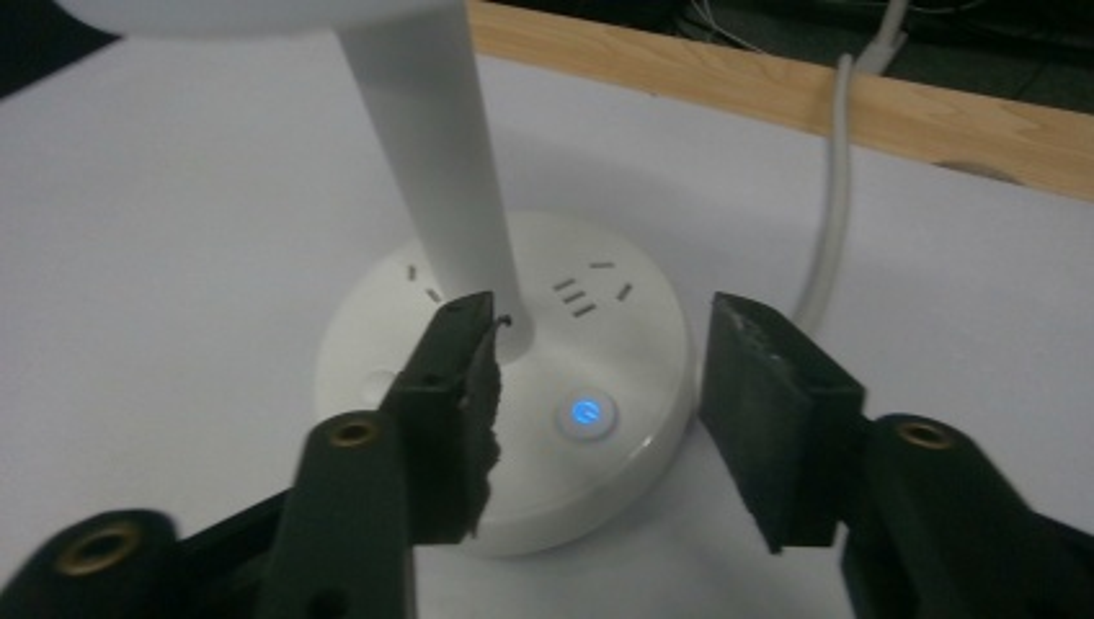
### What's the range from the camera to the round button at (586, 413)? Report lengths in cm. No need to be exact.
Roughly 15cm.

